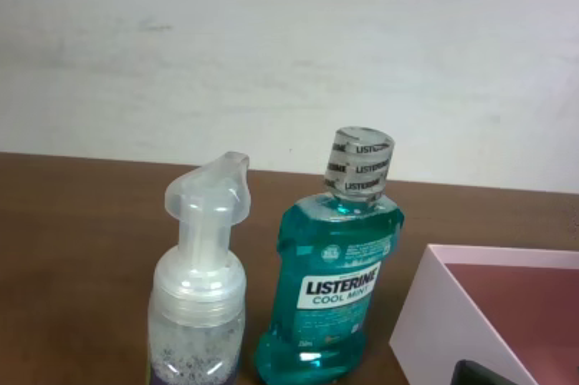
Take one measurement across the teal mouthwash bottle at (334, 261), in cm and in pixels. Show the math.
Actual span ~ 6.1 cm
Edge pixels: (279, 246), (377, 273)
Span in the image = sqrt((377 - 279)**2 + (273 - 246)**2) = 102 px
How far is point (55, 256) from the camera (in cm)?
41.9
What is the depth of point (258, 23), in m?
0.541
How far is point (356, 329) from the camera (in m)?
0.303
